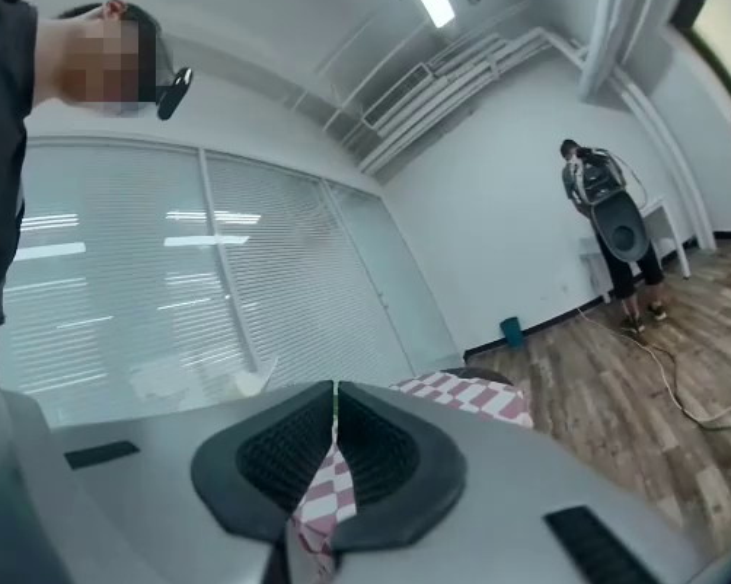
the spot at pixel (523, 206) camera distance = 2.15 m
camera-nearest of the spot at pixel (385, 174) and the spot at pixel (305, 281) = the spot at pixel (305, 281)
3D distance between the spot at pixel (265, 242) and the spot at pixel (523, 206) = 2.69 m
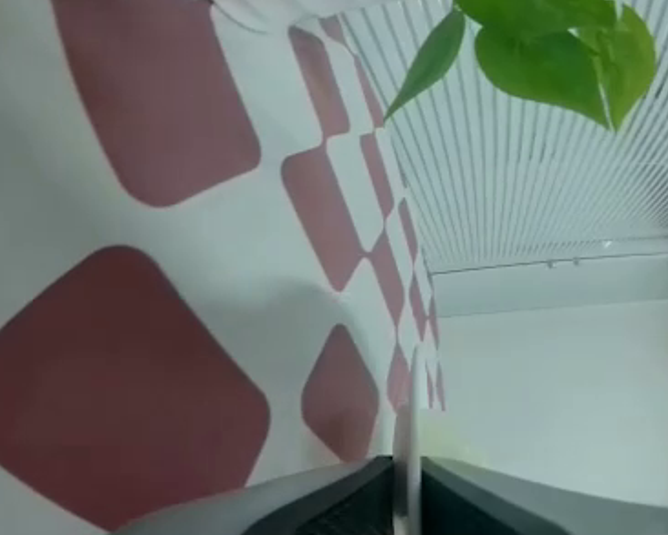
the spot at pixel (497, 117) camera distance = 0.37 m
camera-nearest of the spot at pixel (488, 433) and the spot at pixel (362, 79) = the spot at pixel (362, 79)
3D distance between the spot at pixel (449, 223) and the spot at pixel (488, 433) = 2.03 m
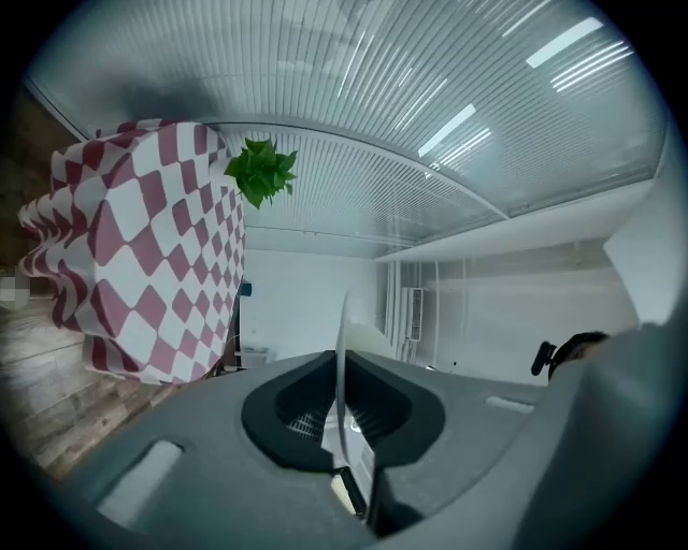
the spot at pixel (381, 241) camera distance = 1.79 m
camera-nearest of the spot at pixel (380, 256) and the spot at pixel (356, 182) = the spot at pixel (356, 182)
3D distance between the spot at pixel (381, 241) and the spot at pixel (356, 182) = 1.13 m
